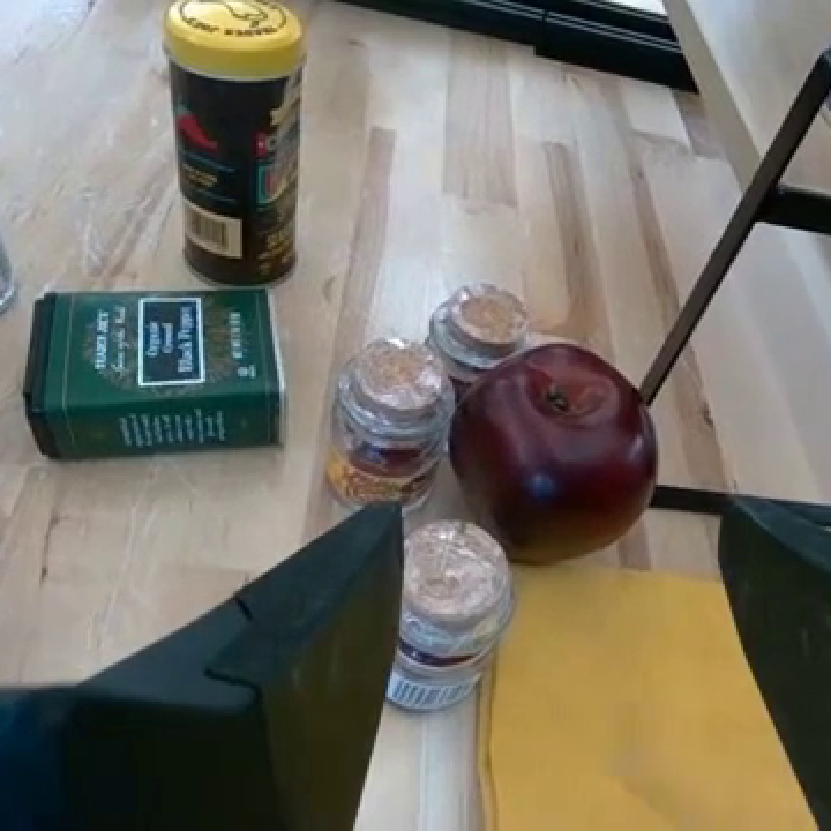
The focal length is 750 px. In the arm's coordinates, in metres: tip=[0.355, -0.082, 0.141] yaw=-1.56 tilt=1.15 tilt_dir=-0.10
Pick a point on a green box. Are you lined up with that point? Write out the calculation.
Green box: at (153, 379)
Going straight down, the gripper lands at: (406, 828)
Gap right in the image ≈ -0.102 m
Gap up in the image ≈ 0.120 m
Image right, in the arm's axes = (cos(yaw), sin(yaw)) = (cos(-1.56), sin(-1.56)) = (0.011, -1.000)
Image up, in the arm's axes = (-sin(yaw), cos(yaw)) = (1.000, 0.011)
Move = gap right · image right + gap up · image up = -0.102 · (0.011, -1.000) + 0.120 · (1.000, 0.011) = (0.119, 0.103) m
Target = tip + move = (0.355, -0.082) + (0.119, 0.103) = (0.474, 0.021) m
Distance to move = √(0.119² + 0.103²) = 0.157 m
Lined up (within 0.02 m)? 0.157 ≥ 0.02, so no
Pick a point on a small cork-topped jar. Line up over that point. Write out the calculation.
Small cork-topped jar: at (393, 391)
Going straight down, the gripper lands at: (406, 828)
Gap right in the image ≈ -0.023 m
Gap up in the image ≈ 0.108 m
Image right, in the arm's axes = (cos(yaw), sin(yaw)) = (cos(-1.56), sin(-1.56)) = (0.011, -1.000)
Image up, in the arm's axes = (-sin(yaw), cos(yaw)) = (1.000, 0.011)
Move = gap right · image right + gap up · image up = -0.023 · (0.011, -1.000) + 0.108 · (1.000, 0.011) = (0.108, 0.024) m
Target = tip + move = (0.355, -0.082) + (0.108, 0.024) = (0.463, -0.058) m
Distance to move = √(0.108² + 0.024²) = 0.111 m
Already lined up (within 0.02 m)? 0.111 ≥ 0.02, so no
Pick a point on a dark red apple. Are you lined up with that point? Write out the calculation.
Dark red apple: at (552, 446)
Going straight down, the gripper lands at: (406, 828)
Gap right in the image ≈ 0.026 m
Gap up in the image ≈ 0.087 m
Image right, in the arm's axes = (cos(yaw), sin(yaw)) = (cos(-1.56), sin(-1.56)) = (0.011, -1.000)
Image up, in the arm's axes = (-sin(yaw), cos(yaw)) = (1.000, 0.011)
Move = gap right · image right + gap up · image up = 0.026 · (0.011, -1.000) + 0.087 · (1.000, 0.011) = (0.087, -0.025) m
Target = tip + move = (0.355, -0.082) + (0.087, -0.025) = (0.442, -0.107) m
Distance to move = √(0.087² + (-0.025)²) = 0.091 m
Lined up (within 0.02 m)? 0.091 ≥ 0.02, so no
